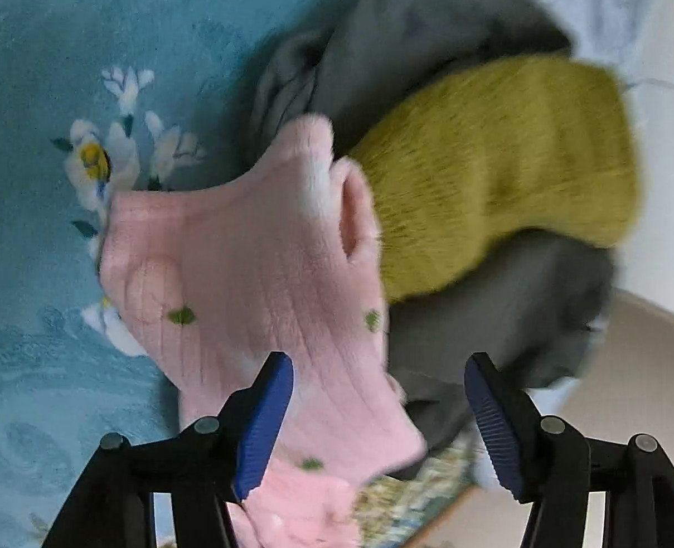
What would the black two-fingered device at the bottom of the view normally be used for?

Gripping and picking up objects

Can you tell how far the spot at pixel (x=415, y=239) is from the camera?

0.187 metres

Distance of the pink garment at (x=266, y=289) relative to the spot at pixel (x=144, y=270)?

0.095 metres

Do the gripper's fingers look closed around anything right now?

No, the fingers are spread open and don't appear to be gripping anything.

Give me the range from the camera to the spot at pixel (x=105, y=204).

0.175 metres

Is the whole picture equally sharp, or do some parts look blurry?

No, the picture is somewhat soft, and the right side looks blurrier than the left.

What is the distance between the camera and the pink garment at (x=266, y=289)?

0.151 metres

